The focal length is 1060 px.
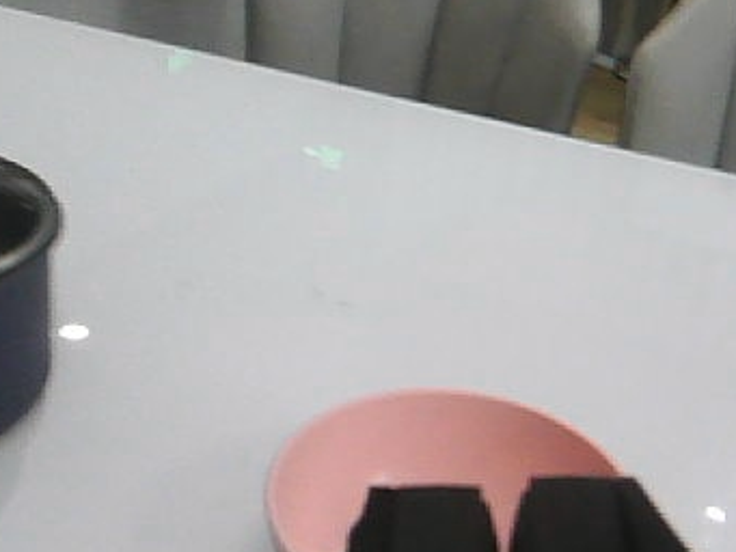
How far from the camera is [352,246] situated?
0.699 metres

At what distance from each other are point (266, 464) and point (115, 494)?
6.5cm

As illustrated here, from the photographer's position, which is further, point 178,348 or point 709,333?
point 709,333

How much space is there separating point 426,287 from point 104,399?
0.215 metres

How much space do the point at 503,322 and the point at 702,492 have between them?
17.2 cm

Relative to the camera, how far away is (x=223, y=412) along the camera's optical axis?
0.518 meters

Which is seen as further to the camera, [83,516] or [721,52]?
[721,52]

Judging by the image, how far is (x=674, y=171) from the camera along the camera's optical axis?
2.934ft

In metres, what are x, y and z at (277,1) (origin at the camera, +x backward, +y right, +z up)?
(-1.404, -0.116, 0.358)

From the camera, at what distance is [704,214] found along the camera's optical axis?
809 mm

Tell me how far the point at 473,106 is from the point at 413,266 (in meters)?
0.783

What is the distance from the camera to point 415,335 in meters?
0.602

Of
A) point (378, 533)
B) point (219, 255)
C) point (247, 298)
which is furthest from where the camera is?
point (219, 255)

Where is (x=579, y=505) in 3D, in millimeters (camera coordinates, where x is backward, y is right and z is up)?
(-102, 21, -22)

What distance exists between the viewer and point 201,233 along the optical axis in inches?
27.33

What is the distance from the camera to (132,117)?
0.878m

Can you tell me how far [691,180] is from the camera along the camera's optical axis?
0.876m

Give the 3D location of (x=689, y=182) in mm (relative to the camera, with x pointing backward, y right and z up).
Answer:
(-871, 269, 79)

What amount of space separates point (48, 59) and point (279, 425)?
1.961ft

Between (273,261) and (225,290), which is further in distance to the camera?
(273,261)

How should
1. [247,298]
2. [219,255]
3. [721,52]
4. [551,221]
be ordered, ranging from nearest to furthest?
[247,298] < [219,255] < [551,221] < [721,52]

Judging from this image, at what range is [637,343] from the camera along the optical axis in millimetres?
616

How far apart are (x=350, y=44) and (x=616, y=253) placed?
2.674 feet
